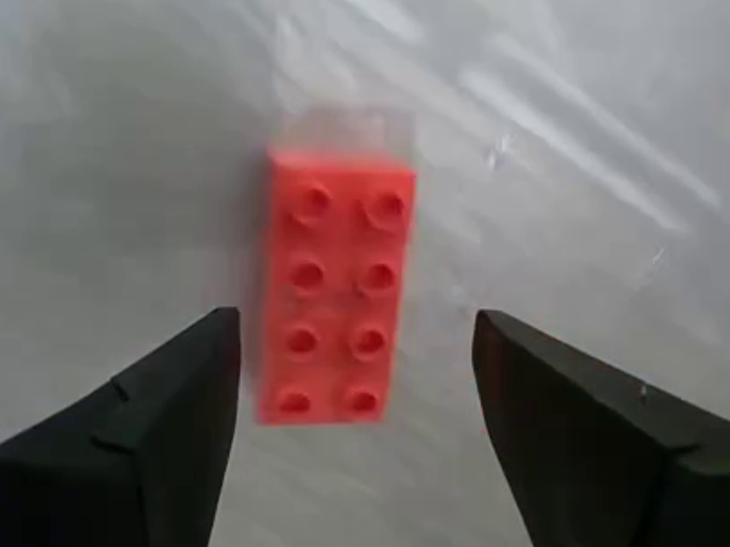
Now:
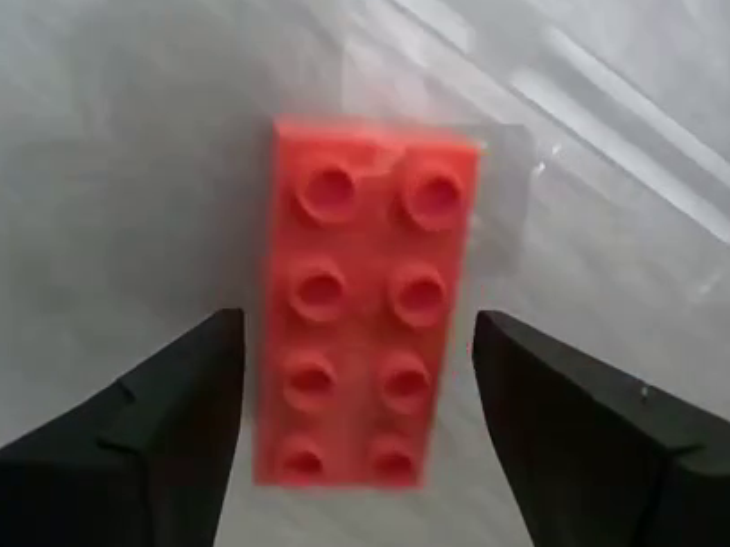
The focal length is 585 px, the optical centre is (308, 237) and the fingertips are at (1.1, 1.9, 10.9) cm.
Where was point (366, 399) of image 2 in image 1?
[342, 353]
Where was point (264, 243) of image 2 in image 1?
[264, 241]
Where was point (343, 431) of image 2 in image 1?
[325, 379]
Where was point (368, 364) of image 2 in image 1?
[343, 328]
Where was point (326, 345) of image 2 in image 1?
[312, 314]
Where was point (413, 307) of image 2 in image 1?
[374, 286]
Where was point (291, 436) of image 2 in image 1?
[285, 386]
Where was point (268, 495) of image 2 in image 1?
[268, 432]
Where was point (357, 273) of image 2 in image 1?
[334, 263]
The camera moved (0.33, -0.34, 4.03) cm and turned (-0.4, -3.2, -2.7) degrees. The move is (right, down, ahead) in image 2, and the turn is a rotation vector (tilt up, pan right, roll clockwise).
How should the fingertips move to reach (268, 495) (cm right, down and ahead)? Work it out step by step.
Match in image 1: (268, 432)
Lens distortion: small
Corrected for the turn = (268, 432) rotated by (0.4, 3.2, 2.7) degrees = (292, 426)
Shift in y = 426 - 495 = -69 px
Pixels from centre = 426 - 237 = 189 px
Depth = (focal length * move down - pixels from centre * move ahead) / shift = (585 * (-0.34) - 189 * 4.03) / (-69) = (-198.9 - 761.67) / (-69) = -960.57 / (-69) = 13.9 cm
Right of the camera = (x - centre x) * depth / focal length = (268 - 308) * 13.9 / 585 = -1.0 cm
Down from the camera = (y - centre y) * depth / focal length = (495 - 237) * 13.9 / 585 = 6.1 cm
From the fingertips = (right, down, depth) - fingertips = (-1.0, 6.1, 13.9) - (1.1, 1.9, 10.9) = (-2.1, 4.2, 3.0) cm
Is that point where the fingertips would close? no
